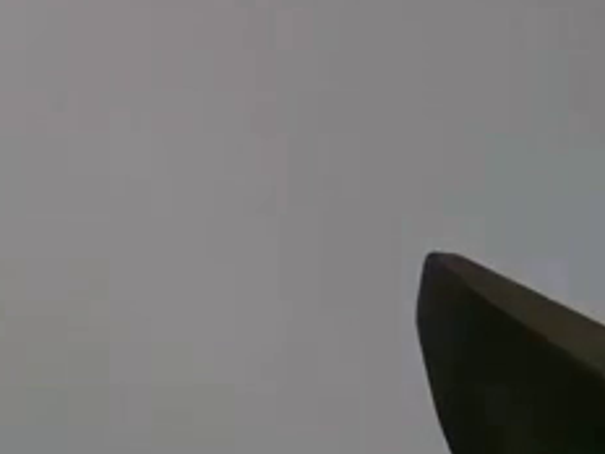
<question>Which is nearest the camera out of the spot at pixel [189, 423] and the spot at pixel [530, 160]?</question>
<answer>The spot at pixel [189, 423].</answer>
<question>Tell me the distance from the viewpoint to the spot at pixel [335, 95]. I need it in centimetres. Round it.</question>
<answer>25 cm.</answer>
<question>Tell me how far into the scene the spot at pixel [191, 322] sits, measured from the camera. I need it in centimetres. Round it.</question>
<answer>21 cm.</answer>
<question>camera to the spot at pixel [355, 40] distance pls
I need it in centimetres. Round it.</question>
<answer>26 cm.</answer>
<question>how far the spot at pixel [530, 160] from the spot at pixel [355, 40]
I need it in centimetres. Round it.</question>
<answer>6 cm.</answer>
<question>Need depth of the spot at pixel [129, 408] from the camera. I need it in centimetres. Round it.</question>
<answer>20 cm.</answer>
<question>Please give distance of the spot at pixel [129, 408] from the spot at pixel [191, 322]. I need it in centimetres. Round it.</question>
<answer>3 cm.</answer>
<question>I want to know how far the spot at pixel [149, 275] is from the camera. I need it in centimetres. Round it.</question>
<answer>21 cm.</answer>
